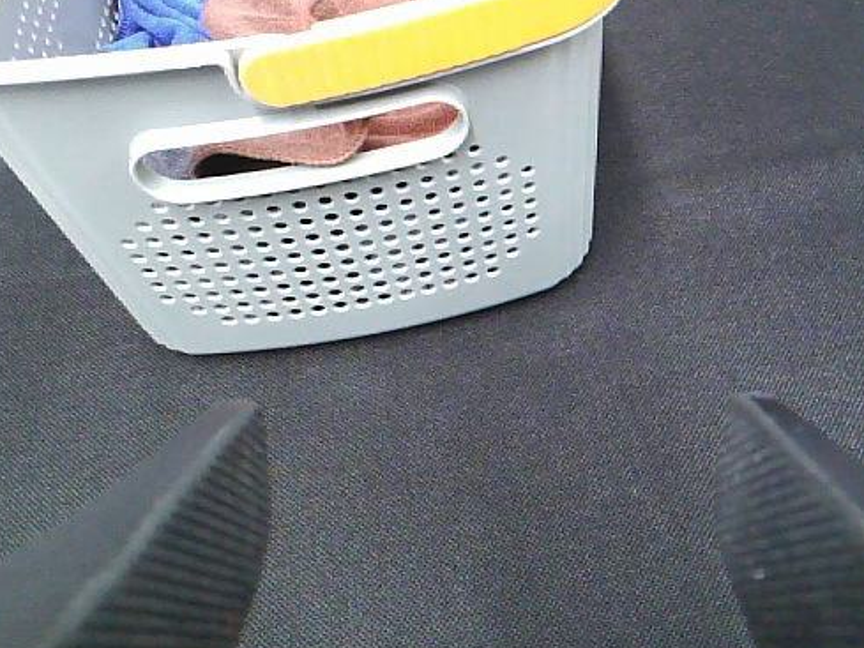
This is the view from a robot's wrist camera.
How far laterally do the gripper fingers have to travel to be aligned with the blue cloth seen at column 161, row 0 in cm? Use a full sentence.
The left/right gap between the gripper fingers and the blue cloth seen at column 161, row 0 measures 17.6 cm left.
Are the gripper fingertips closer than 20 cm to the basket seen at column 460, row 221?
No.
